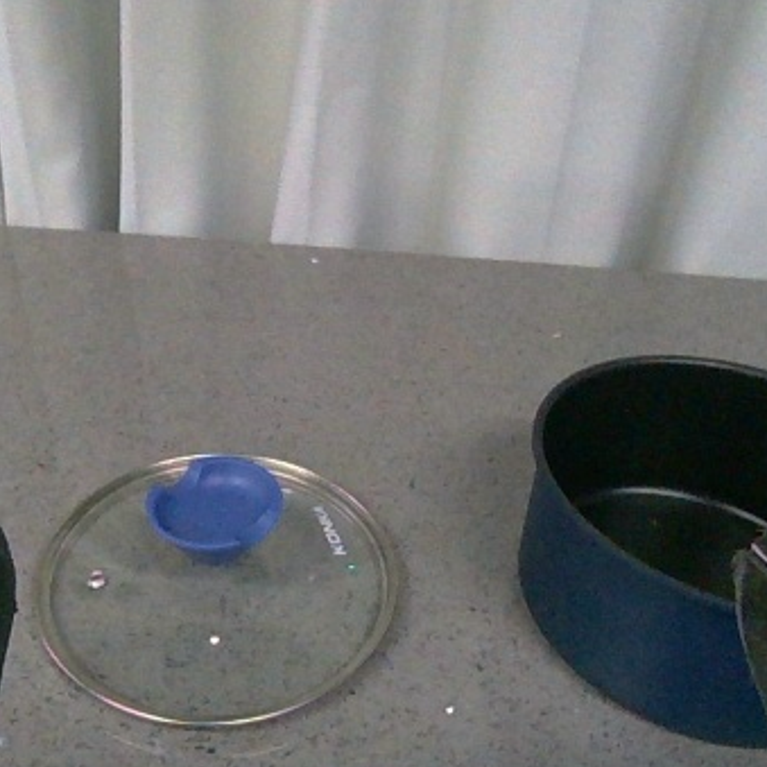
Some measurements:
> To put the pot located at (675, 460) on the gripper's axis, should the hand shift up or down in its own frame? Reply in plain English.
For pointing at the pot located at (675, 460), the required vertical shift in the tool frame is down.
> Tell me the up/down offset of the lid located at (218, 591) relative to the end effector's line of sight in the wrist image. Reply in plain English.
The TCP, moving up or down in the tool frame to center on the lid located at (218, 591), needs to go 9.0 inches down.
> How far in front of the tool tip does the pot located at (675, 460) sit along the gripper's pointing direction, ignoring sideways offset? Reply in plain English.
Along the gripper's pointing direction, the pot located at (675, 460) lies ahead of the fingertips by 12.0 inches.
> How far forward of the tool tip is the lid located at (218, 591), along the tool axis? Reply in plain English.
The gripper's remaining advance to be level with the lid located at (218, 591) is 9.3 inches.
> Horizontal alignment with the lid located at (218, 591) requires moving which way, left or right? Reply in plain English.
Horizontally, the lid located at (218, 591) is offset from the gripper to the left.
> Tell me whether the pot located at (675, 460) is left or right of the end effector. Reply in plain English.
With respect to the fingers, the pot located at (675, 460) is located on the right.
